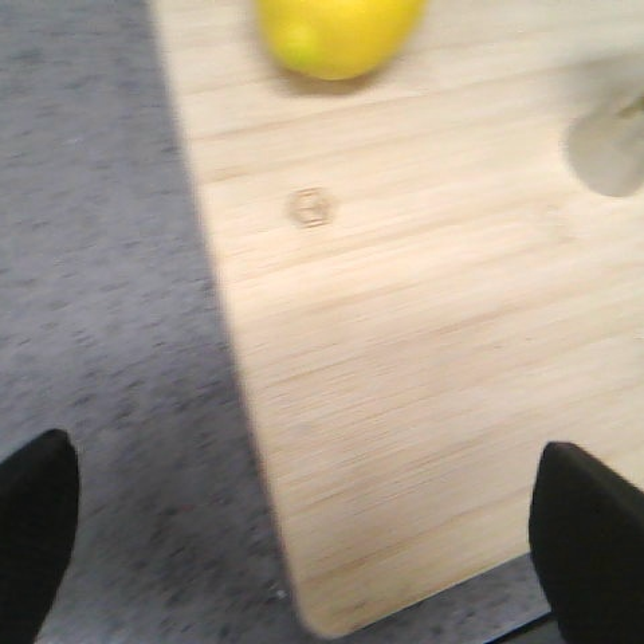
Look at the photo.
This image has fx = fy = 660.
Operator: Report the lemon's offset above or below the gripper's aim line in the gripper's own frame. In m, please. Return JSON. Use signs: + is down.
Robot: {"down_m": -0.074}
Operator: I want to know how far the lemon is from the camera. In m, please. Return JSON.
Robot: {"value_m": 0.233}
Operator: How far apart sideways are the gripper tips and the lemon, and in what direction (m)? Return JSON. Use signs: + is right.
Robot: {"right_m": 0.006}
